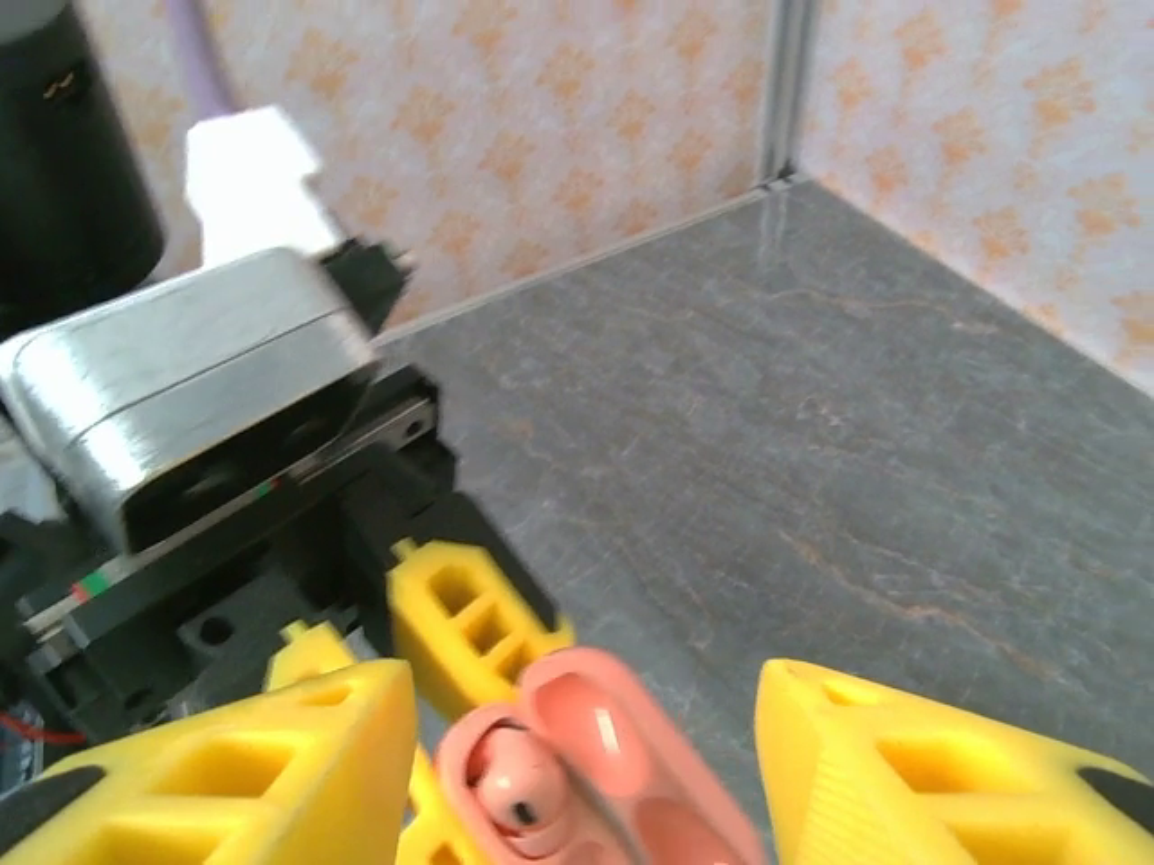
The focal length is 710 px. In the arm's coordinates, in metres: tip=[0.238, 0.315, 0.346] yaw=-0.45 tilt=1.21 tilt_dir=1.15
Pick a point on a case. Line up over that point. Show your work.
Case: at (595, 757)
Going straight down, the gripper lands at: (609, 798)
Error right in the picture: about -0.003 m
Error up in the picture: about 0.006 m
Picture right, in the arm's axes = (cos(yaw), sin(yaw)) = (cos(-0.45), sin(-0.45)) = (0.900, -0.435)
Picture up, in the arm's axes = (-sin(yaw), cos(yaw)) = (0.435, 0.900)
Move = error right * picture right + error up * picture up = -0.003 * (0.900, -0.435) + 0.006 * (0.435, 0.900) = (0.000, 0.007) m
Target = tip + move = (0.238, 0.315) + (0.000, 0.007) = (0.238, 0.322) m
Distance to move = sqrt(0.000^2 + 0.007^2) = 0.007 m
Lined up to begin with (within 0.02 m)? 0.007 < 0.02, so yes
